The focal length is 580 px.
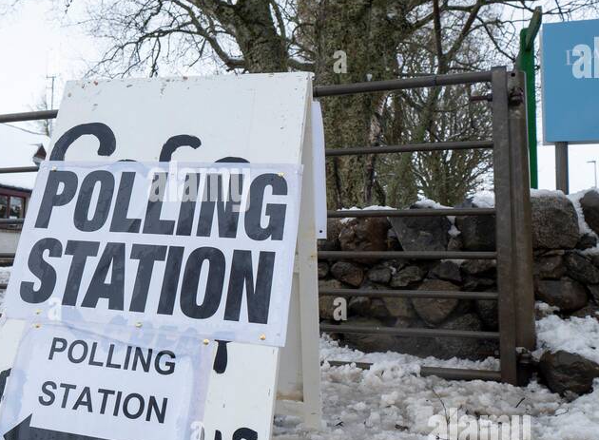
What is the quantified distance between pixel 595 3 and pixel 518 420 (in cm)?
805

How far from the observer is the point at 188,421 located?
1.57 m

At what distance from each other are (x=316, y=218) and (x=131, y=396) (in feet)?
3.32

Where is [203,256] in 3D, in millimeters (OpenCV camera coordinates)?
(-306, 115, 1799)

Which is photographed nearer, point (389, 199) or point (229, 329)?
point (229, 329)

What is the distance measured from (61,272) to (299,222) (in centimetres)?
83

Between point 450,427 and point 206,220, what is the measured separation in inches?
57.8

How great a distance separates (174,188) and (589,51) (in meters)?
5.36

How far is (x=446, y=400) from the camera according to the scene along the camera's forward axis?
9.68 feet

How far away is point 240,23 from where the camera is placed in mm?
7029

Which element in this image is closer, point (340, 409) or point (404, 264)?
point (340, 409)

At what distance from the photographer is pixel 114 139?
2.07m

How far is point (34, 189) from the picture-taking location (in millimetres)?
2058

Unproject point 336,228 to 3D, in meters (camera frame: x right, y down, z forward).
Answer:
(0.22, 0.06, 4.10)

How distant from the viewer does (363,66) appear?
20.5 feet

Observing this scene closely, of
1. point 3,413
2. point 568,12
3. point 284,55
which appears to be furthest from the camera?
point 568,12

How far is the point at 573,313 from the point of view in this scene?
3795 mm

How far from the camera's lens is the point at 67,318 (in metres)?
1.75

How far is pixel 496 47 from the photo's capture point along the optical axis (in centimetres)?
1072

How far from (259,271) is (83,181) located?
0.75 meters

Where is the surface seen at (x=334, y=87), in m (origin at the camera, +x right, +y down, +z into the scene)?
(0.17, -0.73, 3.31)

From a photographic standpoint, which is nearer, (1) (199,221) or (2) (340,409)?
(1) (199,221)

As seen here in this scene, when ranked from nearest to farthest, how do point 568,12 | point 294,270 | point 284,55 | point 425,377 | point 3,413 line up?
point 3,413
point 294,270
point 425,377
point 284,55
point 568,12
